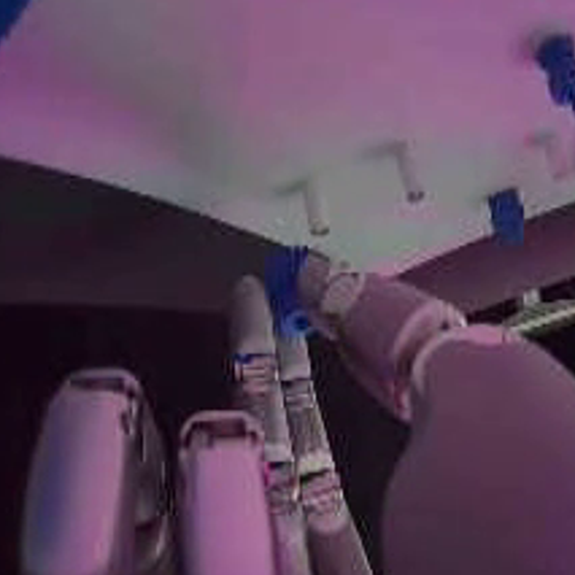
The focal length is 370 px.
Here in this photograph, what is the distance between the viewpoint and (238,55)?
0.101 m

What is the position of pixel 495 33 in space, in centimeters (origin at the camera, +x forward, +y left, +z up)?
(9.8, -6.0, 7.0)

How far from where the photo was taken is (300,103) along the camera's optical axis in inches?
4.83

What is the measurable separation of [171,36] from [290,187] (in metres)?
0.083

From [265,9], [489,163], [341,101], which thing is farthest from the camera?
[489,163]

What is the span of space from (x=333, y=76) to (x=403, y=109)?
3.2 cm

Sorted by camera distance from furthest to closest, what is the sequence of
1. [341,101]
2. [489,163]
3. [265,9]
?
[489,163]
[341,101]
[265,9]

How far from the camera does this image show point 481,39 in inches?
3.96

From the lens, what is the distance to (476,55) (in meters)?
0.107

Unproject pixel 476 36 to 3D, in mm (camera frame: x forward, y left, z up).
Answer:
(100, -54, 68)

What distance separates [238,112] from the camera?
0.397ft

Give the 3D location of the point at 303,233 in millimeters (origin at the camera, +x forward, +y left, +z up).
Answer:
(206, -8, 24)

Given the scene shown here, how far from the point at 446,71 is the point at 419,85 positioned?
0.010 m

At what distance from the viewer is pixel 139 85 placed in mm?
101

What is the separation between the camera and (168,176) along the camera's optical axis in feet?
0.461

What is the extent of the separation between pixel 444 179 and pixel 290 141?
8.7 centimetres

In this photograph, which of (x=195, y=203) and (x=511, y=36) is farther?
(x=195, y=203)

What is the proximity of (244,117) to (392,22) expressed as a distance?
53mm

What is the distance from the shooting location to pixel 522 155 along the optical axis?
16.1 centimetres

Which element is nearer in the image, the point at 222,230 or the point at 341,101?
the point at 341,101

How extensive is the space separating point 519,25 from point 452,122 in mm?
47

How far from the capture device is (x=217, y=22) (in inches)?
3.58

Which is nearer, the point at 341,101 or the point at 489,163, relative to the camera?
the point at 341,101
